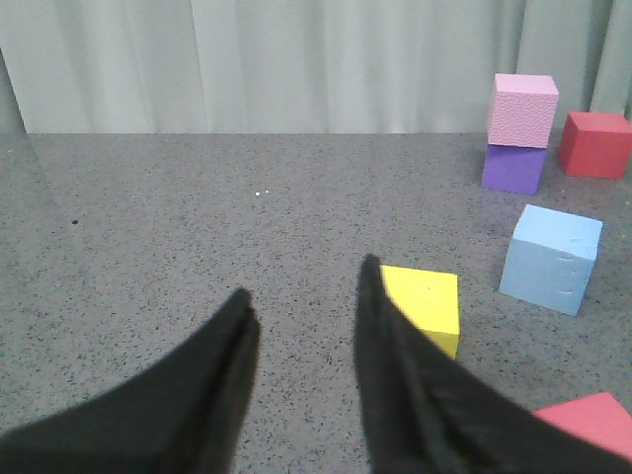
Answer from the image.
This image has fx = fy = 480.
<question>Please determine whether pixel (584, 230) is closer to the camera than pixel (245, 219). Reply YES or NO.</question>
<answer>YES</answer>
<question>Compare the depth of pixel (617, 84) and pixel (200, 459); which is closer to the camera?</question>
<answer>Pixel (200, 459)</answer>
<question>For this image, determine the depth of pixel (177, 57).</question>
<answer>690 millimeters</answer>
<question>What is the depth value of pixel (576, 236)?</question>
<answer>389 millimeters</answer>
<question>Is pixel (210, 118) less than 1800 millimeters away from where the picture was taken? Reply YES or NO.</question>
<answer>YES</answer>
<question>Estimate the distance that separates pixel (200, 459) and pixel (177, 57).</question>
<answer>693 millimeters</answer>
